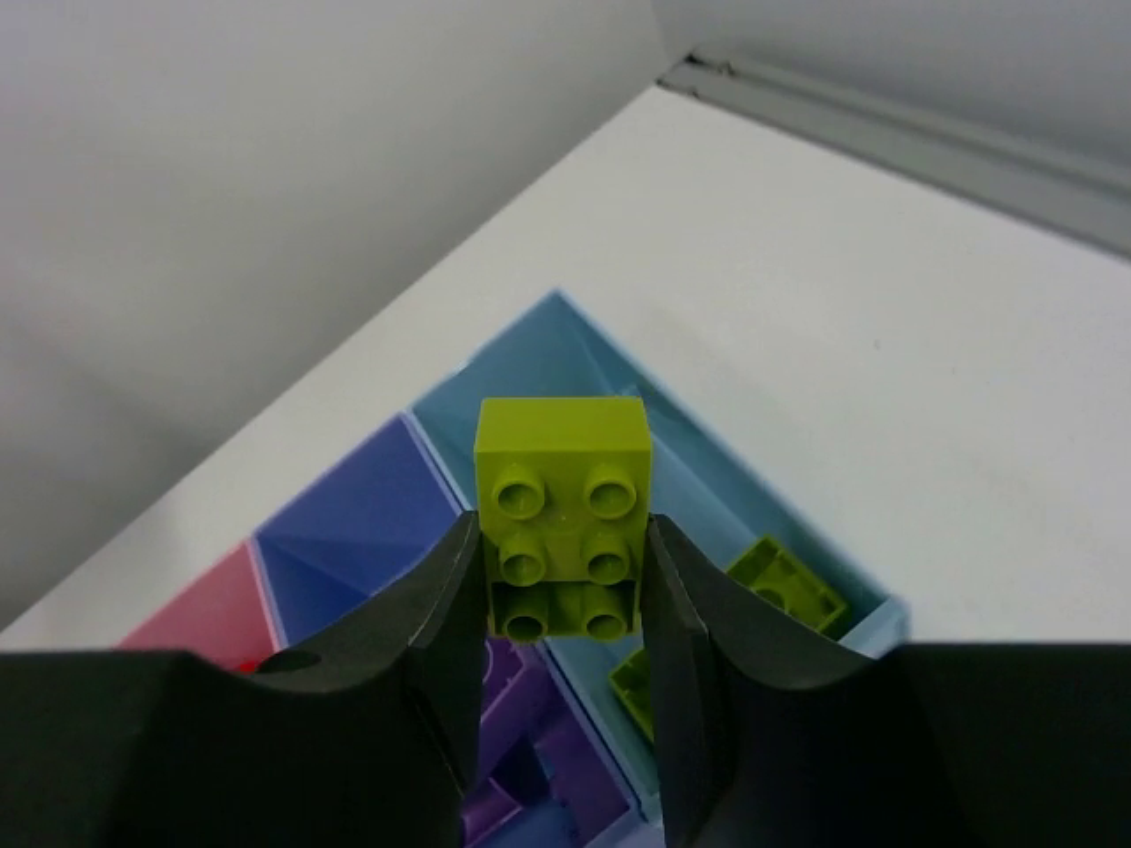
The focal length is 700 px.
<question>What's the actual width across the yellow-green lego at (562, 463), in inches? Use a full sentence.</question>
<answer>To grasp the yellow-green lego at (562, 463), the gripper must open about 1.2 inches.</answer>
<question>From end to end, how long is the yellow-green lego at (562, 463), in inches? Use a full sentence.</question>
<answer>The maximum extent of the yellow-green lego at (562, 463) is roughly 1.9 inches.</answer>
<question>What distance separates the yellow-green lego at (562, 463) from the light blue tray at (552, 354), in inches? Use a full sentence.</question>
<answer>The distance from the yellow-green lego at (562, 463) to the light blue tray at (552, 354) is 6.2 inches.</answer>
